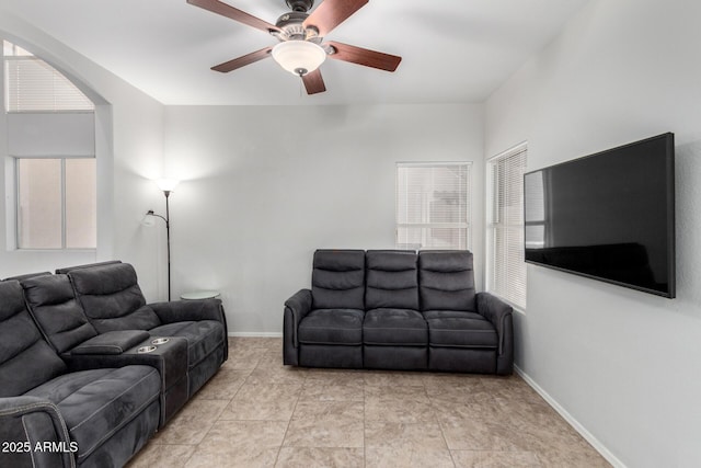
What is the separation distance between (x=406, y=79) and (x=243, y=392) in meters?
3.29

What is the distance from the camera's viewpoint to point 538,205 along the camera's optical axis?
101 inches

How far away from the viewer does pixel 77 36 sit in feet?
8.23

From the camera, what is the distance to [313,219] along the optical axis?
159 inches

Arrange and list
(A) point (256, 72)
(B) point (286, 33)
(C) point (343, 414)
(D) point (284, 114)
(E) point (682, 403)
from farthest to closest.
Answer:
(D) point (284, 114) → (A) point (256, 72) → (C) point (343, 414) → (B) point (286, 33) → (E) point (682, 403)

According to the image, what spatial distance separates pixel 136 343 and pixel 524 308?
10.7 feet

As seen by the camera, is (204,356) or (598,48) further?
(204,356)

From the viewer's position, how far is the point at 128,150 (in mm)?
3375

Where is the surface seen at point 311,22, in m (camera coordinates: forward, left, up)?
(1.79, 0.22, 1.17)

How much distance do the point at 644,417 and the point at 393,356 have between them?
1776 millimetres

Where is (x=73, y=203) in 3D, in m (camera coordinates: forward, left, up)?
(4.05, 3.47, 0.38)

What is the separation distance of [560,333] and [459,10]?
2415mm

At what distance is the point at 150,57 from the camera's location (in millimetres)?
2834

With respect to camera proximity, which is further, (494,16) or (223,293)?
(223,293)

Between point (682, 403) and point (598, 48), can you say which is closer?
point (682, 403)

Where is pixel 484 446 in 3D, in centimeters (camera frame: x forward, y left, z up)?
(206, -85, -135)

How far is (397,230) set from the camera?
4.02 metres

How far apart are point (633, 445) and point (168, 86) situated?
472cm

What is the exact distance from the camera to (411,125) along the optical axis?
3.97m

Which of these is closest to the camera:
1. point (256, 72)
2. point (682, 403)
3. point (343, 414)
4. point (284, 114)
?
point (682, 403)

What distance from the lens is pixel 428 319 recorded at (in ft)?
10.5

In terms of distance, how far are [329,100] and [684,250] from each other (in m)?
3.38

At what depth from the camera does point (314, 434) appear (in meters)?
2.17
